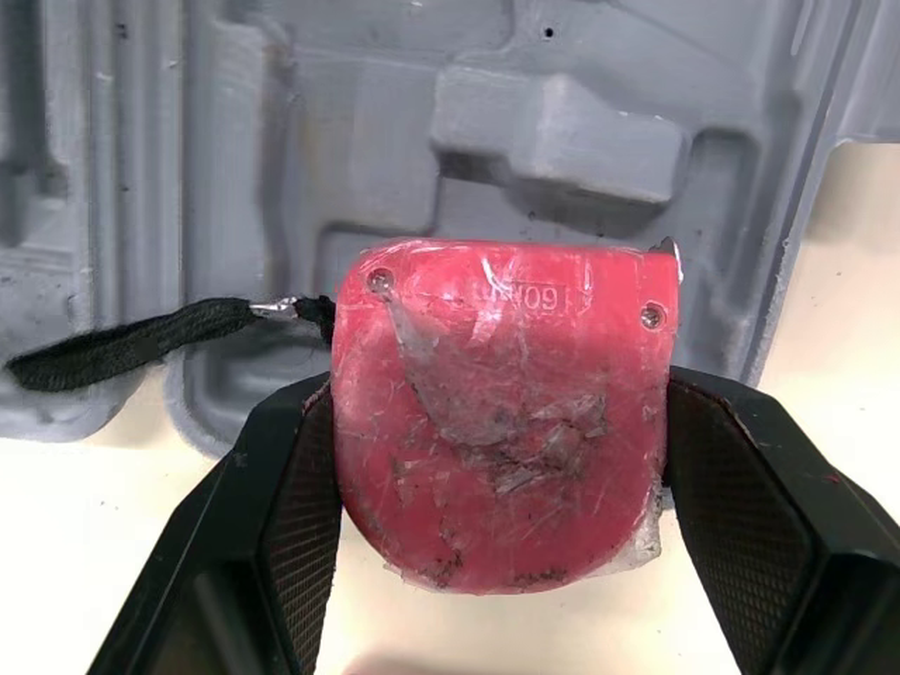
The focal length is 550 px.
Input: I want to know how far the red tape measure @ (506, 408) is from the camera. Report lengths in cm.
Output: Approximately 8.5 cm
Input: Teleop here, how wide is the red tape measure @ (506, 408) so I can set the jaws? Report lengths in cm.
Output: Approximately 5.3 cm
